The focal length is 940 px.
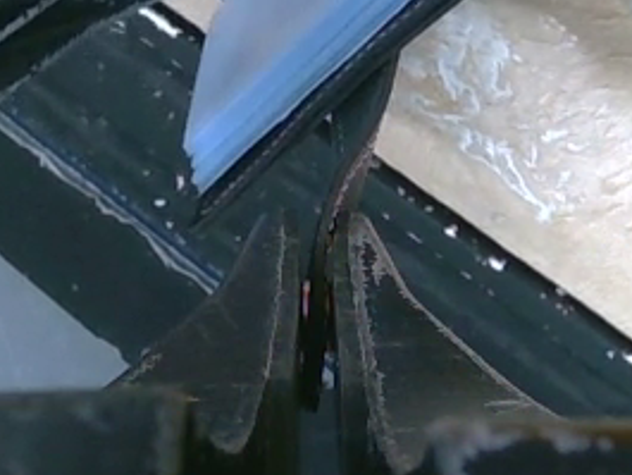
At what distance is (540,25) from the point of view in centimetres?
21.3

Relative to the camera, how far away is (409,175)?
0.804 feet

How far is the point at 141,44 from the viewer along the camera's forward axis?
0.265 m

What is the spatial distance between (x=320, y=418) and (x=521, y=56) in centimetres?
12.5

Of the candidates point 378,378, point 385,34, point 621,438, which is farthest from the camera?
point 385,34

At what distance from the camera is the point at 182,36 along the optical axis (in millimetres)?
258

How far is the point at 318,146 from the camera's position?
25.3cm

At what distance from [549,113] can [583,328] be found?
0.183ft

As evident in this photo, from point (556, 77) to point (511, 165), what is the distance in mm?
26

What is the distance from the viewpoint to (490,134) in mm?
231

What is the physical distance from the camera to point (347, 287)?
111 mm

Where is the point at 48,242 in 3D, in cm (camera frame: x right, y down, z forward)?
(-8.6, 0.1, 30.7)

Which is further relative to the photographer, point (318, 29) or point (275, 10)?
point (275, 10)

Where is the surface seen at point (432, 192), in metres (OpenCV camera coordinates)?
(0.030, -0.012, 0.244)

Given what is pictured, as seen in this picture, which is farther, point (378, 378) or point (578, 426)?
point (378, 378)

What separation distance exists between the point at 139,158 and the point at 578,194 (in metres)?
0.129

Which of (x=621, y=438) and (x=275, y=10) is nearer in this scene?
(x=621, y=438)

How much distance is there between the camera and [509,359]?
25.1 centimetres

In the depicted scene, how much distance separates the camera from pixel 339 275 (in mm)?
116

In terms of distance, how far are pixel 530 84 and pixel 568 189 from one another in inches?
1.09

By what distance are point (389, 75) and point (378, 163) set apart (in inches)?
3.59

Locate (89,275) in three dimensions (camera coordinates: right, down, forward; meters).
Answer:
(-0.072, 0.012, 0.305)

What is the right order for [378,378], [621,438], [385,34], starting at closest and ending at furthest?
[621,438], [378,378], [385,34]
